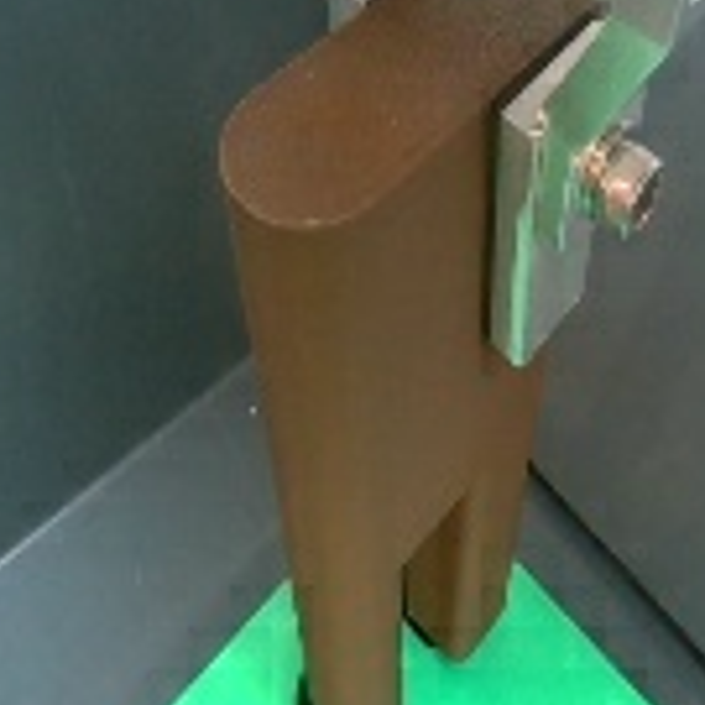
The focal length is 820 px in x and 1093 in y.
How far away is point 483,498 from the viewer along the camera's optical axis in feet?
0.58

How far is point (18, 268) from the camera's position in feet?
0.91

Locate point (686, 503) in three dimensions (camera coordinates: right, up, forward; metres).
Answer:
(0.125, -0.042, 0.294)

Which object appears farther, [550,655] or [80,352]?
[80,352]

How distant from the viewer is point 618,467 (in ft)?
1.01

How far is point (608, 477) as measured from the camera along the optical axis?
0.31 metres

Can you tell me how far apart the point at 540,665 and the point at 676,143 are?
0.517 feet

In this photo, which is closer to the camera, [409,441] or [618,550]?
[409,441]

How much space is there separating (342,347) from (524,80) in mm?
39

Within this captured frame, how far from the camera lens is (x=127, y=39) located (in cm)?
27.6

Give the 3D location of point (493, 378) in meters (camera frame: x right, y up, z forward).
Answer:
(0.027, -0.004, 0.153)

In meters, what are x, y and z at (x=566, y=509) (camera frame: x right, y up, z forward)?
(0.088, -0.048, 0.325)

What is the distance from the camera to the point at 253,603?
0.986 ft

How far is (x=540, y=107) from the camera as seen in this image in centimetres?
11.4

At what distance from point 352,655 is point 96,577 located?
0.538 feet

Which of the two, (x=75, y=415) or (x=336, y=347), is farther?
(x=75, y=415)

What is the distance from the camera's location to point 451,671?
0.784 ft

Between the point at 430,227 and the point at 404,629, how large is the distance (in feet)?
0.49

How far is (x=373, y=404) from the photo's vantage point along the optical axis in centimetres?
12.6

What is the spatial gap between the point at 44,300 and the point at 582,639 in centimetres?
19.7

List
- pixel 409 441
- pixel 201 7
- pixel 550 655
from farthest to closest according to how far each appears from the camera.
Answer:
pixel 201 7
pixel 550 655
pixel 409 441

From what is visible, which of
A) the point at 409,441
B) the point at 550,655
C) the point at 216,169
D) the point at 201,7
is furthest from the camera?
the point at 216,169

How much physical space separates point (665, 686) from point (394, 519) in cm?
19.1
